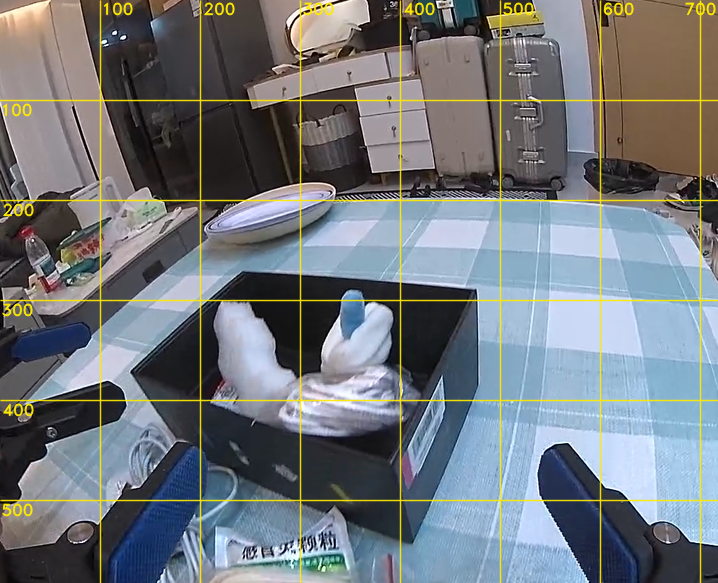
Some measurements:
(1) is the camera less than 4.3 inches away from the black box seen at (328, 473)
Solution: No.
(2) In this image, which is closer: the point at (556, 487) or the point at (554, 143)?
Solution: The point at (556, 487) is the nearer one.
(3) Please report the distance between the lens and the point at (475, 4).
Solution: Estimated at 57.8 inches.
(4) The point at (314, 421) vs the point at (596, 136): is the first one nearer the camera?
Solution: Yes.
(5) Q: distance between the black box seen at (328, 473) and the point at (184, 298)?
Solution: It's about 14.6 inches.
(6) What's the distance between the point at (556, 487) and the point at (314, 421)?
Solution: roughly 4.2 inches
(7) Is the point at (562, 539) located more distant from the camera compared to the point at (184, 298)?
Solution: No.
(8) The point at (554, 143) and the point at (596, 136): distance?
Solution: Roughly 23.4 inches.
